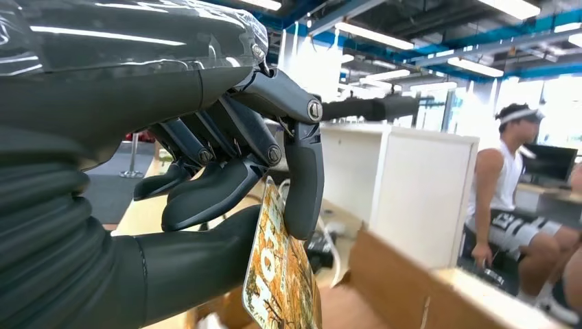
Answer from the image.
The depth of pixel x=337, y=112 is 20 inches.
